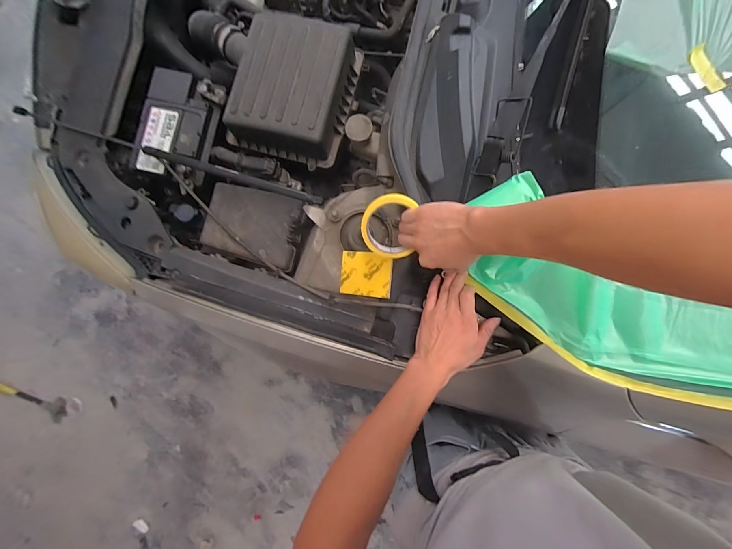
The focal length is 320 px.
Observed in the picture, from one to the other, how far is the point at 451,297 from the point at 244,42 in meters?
0.684

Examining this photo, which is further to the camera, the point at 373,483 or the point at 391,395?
the point at 391,395

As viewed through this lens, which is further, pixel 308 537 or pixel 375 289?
pixel 375 289

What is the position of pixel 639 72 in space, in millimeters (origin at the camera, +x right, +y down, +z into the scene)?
(386, -285, 447)

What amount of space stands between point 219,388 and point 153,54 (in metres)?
1.209

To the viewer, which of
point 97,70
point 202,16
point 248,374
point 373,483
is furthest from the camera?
point 248,374

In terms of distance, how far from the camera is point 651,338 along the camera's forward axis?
0.429 metres

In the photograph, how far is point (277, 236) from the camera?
2.145 feet

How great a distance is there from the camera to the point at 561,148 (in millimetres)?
490

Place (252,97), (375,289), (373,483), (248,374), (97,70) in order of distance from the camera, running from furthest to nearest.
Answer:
1. (248,374)
2. (97,70)
3. (252,97)
4. (375,289)
5. (373,483)

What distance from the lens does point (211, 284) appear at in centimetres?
60.4

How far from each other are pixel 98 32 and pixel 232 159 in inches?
22.22

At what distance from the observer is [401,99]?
538mm

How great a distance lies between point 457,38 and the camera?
53.0cm

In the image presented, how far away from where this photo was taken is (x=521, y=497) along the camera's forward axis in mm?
310

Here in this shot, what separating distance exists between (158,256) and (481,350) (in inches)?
25.67

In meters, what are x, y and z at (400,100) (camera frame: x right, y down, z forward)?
(0.058, -0.294, 0.536)

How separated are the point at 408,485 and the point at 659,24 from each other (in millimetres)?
803

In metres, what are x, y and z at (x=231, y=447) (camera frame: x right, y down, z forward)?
(-0.574, 0.736, 1.350)

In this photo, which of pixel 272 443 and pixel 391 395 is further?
pixel 272 443

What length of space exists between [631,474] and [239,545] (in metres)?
1.719

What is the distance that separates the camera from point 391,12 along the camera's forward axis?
791 mm

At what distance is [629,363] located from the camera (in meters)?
0.438
